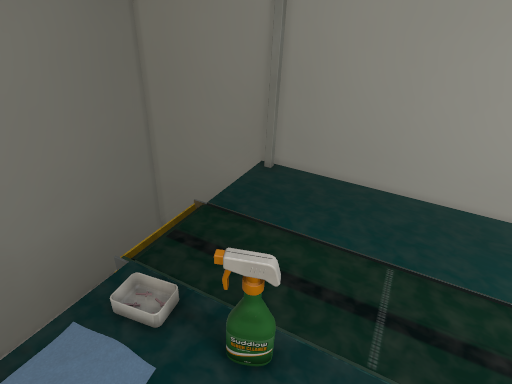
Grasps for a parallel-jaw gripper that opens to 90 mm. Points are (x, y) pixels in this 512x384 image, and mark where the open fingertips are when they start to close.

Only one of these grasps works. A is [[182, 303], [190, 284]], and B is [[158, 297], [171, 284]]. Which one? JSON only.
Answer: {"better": "B", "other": "slips"}

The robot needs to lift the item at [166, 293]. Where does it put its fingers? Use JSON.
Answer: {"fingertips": [[100, 319], [146, 302]]}

